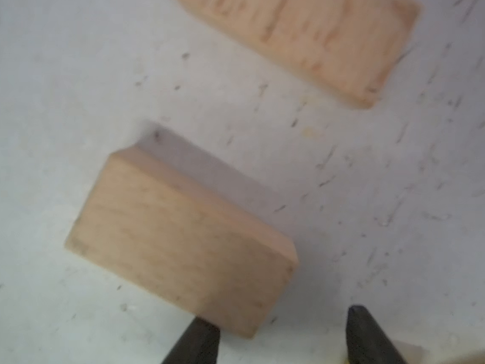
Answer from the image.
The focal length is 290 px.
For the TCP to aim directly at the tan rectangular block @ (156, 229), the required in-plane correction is 4 centimetres left and 4 centimetres up.
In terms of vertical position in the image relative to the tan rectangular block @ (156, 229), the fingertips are further down.
